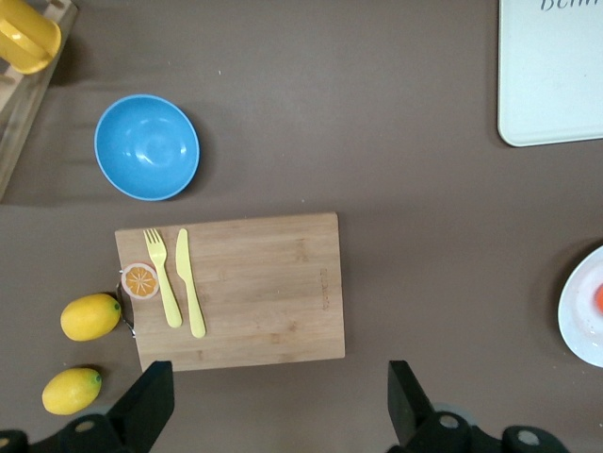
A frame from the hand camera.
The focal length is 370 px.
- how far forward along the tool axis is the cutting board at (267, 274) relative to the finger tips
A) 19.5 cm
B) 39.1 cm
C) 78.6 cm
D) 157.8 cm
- B) 39.1 cm
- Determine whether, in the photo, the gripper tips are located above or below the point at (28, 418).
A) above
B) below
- A) above
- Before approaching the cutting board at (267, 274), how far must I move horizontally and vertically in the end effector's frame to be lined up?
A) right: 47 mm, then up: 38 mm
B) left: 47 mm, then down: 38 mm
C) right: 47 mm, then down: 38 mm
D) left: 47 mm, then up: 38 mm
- B) left: 47 mm, then down: 38 mm
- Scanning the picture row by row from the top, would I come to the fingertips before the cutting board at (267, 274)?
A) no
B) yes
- A) no
